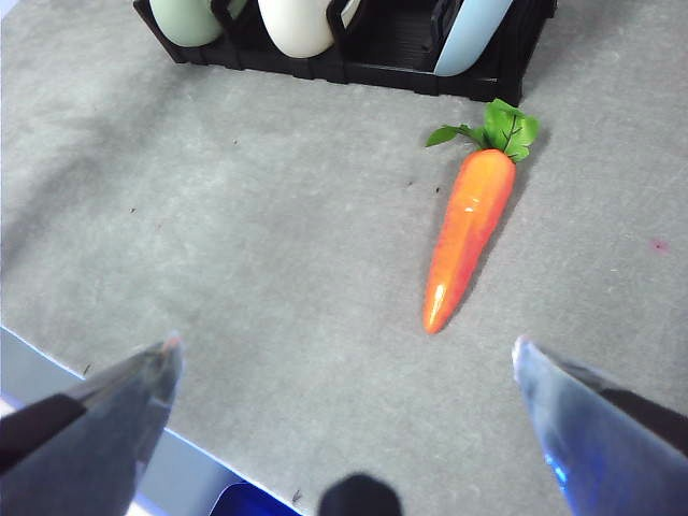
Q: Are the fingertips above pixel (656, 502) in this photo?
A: Yes.
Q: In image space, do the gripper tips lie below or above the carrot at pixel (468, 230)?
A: In the camera image, the gripper tips are below the carrot at pixel (468, 230).
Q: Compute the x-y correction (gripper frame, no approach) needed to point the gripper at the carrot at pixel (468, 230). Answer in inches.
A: The gripper should go 3.2 in to the right and 1.4 in down.
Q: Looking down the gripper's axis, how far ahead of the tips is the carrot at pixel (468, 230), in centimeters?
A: 21.1 cm ahead.
